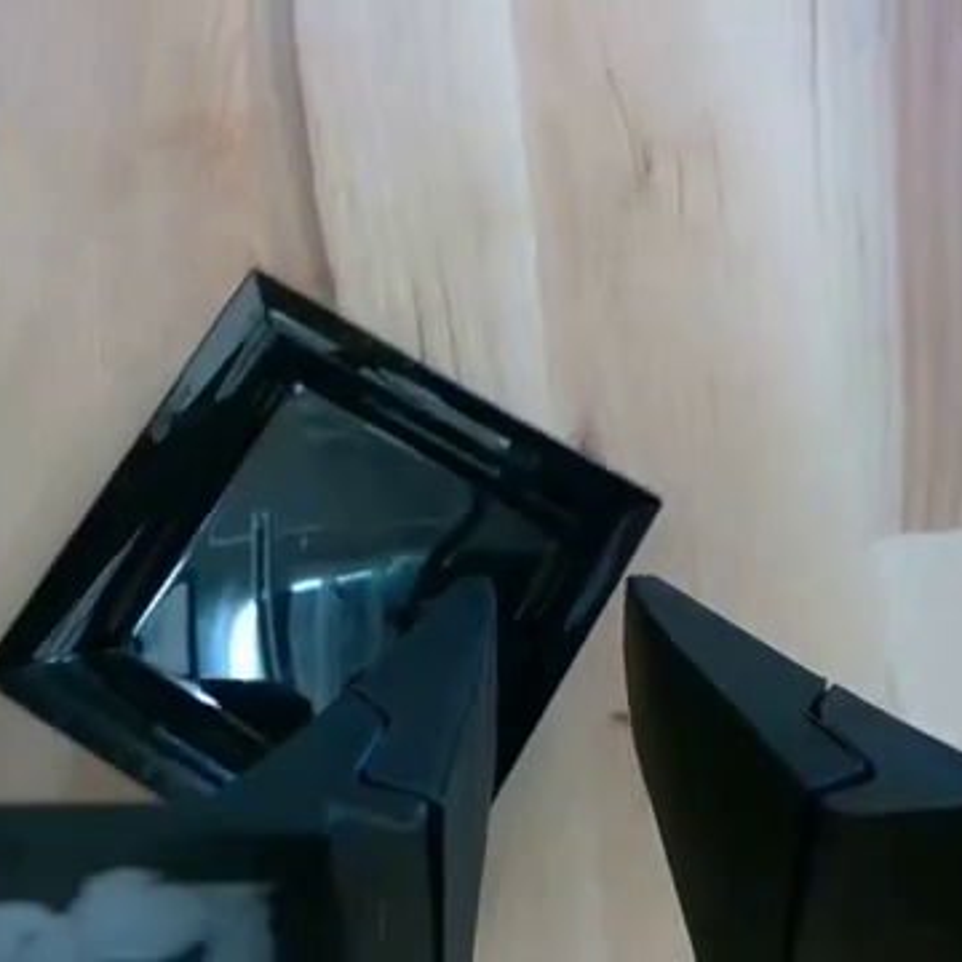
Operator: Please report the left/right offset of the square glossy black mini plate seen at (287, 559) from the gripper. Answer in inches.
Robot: left 1.5
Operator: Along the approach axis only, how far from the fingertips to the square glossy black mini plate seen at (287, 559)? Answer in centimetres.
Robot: 1.3
